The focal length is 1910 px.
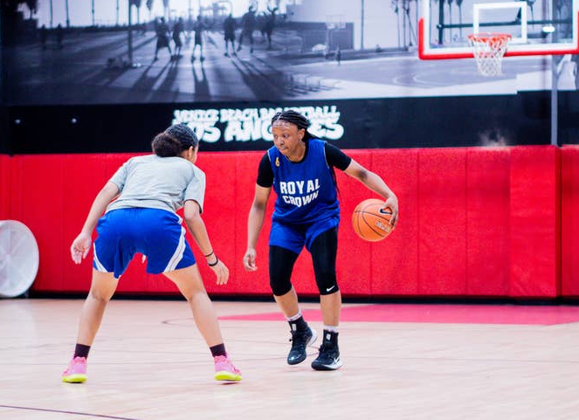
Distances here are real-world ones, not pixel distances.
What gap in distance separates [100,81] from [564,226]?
8.21 m

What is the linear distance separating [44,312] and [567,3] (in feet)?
24.5

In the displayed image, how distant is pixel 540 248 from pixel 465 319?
4.16 meters

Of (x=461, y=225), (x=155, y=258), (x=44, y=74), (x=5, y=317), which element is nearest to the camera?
(x=155, y=258)

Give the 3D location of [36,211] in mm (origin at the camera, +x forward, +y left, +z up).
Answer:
(28339, 3757, -26)

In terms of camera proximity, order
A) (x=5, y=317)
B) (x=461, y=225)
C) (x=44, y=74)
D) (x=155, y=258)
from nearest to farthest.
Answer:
(x=155, y=258)
(x=5, y=317)
(x=461, y=225)
(x=44, y=74)

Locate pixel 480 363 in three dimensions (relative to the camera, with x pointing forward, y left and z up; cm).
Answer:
(1270, -127, -102)

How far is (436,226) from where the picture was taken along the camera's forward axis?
83.3 ft

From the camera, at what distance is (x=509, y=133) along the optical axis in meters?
26.4

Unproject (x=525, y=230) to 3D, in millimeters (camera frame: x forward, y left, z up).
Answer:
(24631, -3040, -270)

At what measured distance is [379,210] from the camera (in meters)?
13.7

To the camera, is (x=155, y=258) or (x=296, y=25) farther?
(x=296, y=25)

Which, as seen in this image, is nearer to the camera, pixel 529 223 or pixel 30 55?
pixel 529 223

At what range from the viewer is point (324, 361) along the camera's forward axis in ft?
39.4

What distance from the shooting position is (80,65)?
97.0 ft

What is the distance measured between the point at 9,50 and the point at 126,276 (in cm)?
464

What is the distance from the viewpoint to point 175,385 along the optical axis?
35.4 ft

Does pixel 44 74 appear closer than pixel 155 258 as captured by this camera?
No

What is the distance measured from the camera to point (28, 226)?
2842 cm

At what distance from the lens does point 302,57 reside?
27909 millimetres

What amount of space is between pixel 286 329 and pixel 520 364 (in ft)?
19.2

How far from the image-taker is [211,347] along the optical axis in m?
10.8

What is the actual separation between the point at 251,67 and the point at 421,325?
10.0 meters
